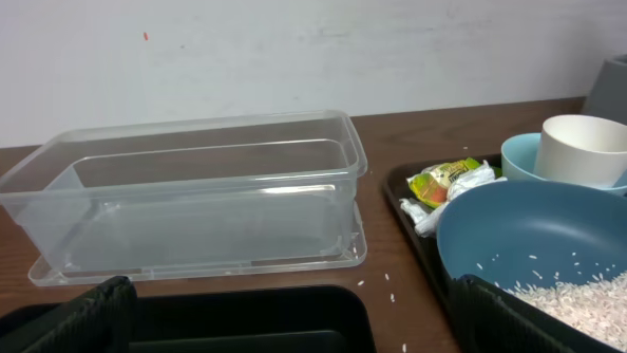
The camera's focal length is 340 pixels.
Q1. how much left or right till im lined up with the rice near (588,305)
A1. Something like 22.3cm right.

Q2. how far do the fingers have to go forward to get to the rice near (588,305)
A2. The rice near (588,305) is 11.5cm ahead.

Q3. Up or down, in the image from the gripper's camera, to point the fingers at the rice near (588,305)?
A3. Down, as the camera sees it.

